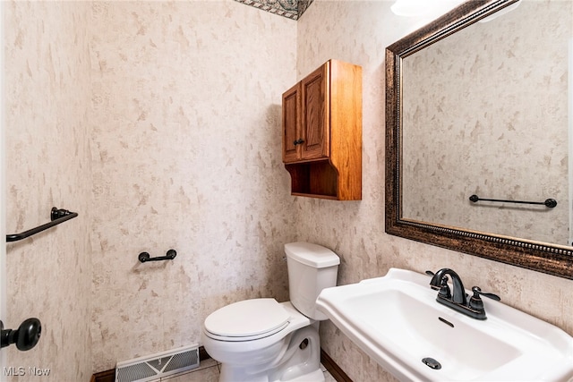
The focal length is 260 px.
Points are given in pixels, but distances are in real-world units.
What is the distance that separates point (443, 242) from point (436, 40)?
2.59ft

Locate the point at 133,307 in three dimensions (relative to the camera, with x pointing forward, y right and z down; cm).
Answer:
(162, -94, 72)

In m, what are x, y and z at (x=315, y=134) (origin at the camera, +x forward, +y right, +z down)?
(1.44, 0.16, -0.31)

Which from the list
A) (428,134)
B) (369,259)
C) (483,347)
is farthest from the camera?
(369,259)

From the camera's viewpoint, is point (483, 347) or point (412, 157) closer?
point (483, 347)

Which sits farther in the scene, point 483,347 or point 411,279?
point 411,279

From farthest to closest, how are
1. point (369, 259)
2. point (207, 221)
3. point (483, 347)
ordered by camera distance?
point (207, 221), point (369, 259), point (483, 347)

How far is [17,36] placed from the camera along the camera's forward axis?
0.67m

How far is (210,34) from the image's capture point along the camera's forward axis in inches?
70.2

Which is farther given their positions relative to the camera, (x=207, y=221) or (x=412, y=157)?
(x=207, y=221)

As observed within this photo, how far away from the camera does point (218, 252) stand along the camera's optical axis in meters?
1.83

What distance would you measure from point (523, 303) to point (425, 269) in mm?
322

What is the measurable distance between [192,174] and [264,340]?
3.60 feet

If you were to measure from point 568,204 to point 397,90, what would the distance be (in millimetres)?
723

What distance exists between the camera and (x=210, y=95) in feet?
5.88

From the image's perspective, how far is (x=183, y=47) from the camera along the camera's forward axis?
1.71 metres

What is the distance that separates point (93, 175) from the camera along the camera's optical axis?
1.52m

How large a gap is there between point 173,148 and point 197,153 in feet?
0.49

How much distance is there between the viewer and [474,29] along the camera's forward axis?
909 millimetres

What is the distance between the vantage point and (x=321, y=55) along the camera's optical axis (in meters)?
1.77

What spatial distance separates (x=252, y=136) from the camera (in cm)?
193

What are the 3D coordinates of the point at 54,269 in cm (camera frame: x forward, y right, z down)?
(92, -82, 28)

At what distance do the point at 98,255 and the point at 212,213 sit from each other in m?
0.69
